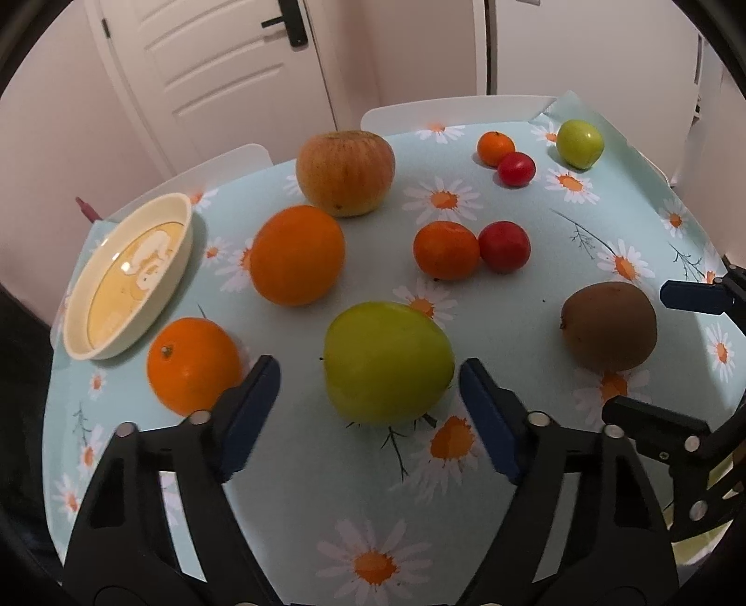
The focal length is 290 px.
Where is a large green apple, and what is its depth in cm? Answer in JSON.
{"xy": [388, 363], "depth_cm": 9.3}
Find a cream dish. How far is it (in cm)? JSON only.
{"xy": [128, 275], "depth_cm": 22.3}
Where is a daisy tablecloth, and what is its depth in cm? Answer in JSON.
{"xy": [326, 489], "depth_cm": 10.9}
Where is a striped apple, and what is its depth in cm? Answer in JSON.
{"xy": [346, 172], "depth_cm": 17.0}
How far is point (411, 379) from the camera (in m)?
0.094
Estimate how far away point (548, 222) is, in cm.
18.4
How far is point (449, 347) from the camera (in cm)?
10.7
